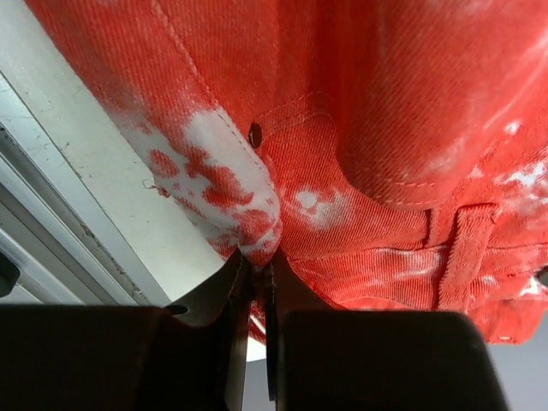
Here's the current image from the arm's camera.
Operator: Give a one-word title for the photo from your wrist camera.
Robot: Denim
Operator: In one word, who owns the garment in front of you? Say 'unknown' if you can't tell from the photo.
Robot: Unknown
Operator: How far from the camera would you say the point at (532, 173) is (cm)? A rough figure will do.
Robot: 12 cm
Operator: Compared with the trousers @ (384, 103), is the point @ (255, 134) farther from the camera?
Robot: yes
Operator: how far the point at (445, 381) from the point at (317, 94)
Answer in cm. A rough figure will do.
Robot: 8 cm
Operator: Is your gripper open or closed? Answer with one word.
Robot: Closed
